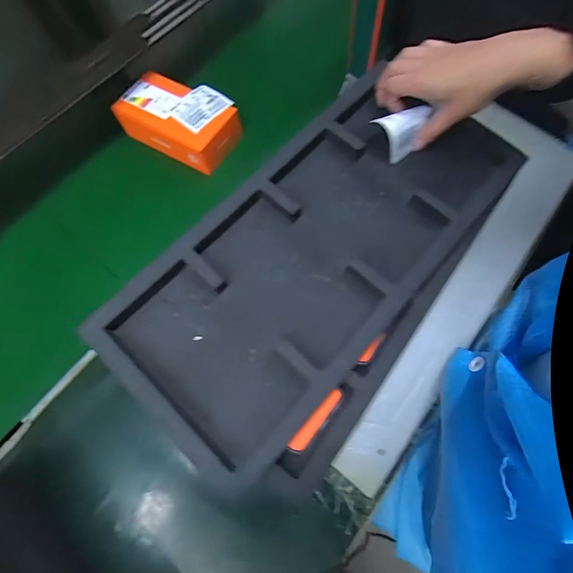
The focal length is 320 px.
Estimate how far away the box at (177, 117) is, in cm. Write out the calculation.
Edge pixels: (125, 92), (234, 147)
Physical size ≈ 20.7 cm
Size in pixels = √((234 - 125)² + (147 - 92)²) = 122 px
Depth = focal length · physical size / size in pixels = 320 · 20.7 / 122 = 54.3 cm
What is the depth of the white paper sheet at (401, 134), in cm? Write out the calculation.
Edge pixels: (384, 130), (432, 108)
Physical size ≈ 6.3 cm
Size in pixels = √((432 - 384)² + (130 - 108)²) = 53 px
Depth = focal length · physical size / size in pixels = 320 · 6.3 / 53 = 38.0 cm
